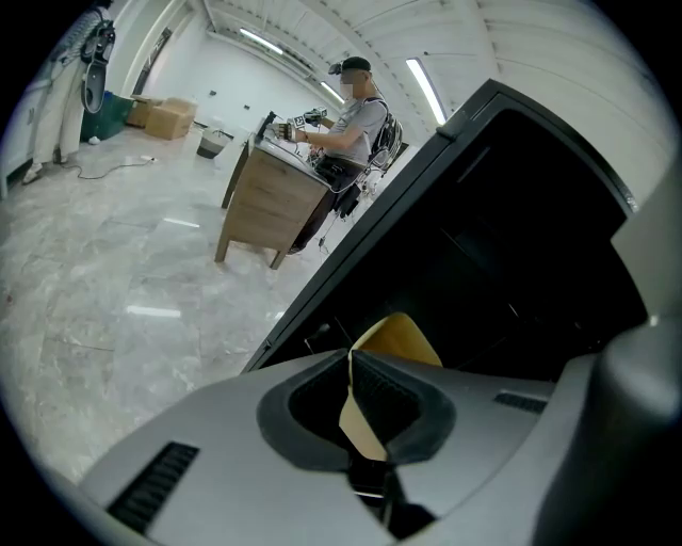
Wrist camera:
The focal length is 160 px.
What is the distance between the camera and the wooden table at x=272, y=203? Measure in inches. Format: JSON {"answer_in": 31.3}
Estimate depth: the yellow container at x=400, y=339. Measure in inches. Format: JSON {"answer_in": 8.0}
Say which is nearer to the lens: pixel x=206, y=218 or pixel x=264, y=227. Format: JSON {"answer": "pixel x=264, y=227"}
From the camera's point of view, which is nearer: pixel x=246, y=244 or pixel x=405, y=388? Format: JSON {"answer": "pixel x=405, y=388"}
